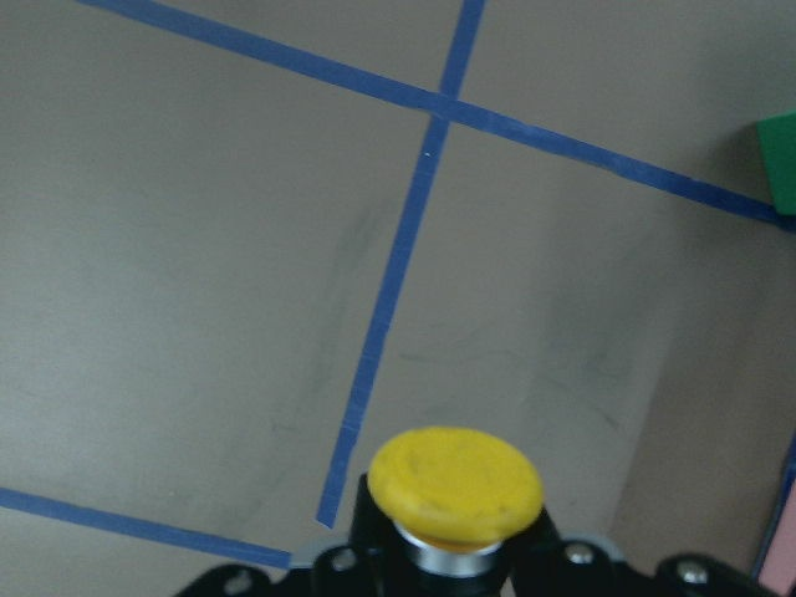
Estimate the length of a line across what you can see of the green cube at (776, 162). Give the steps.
Real size ~ 4.7 cm
Edges: (776, 116), (776, 210)
Size in pixels = 210 - 116 = 94 px
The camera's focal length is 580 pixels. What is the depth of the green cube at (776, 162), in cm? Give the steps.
Depth = focal length * real size / size in pixels = 580 * 4.7 / 94 = 29.0 cm
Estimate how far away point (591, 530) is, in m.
0.31
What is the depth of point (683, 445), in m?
0.30
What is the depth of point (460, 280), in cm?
28.0
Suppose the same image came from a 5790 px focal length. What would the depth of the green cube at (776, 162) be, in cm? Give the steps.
Depth = focal length * real size / size in pixels = 5790 * 4.7 / 94 = 289.5 cm
